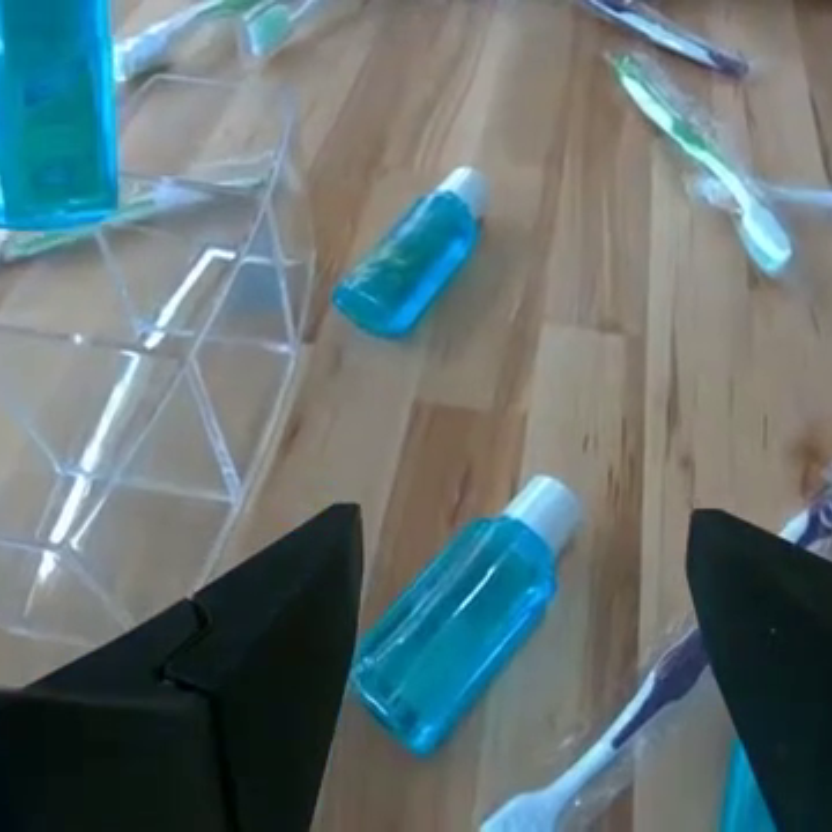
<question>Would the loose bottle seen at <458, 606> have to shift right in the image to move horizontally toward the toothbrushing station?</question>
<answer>no</answer>
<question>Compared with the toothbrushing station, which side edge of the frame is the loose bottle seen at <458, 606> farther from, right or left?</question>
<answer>left</answer>
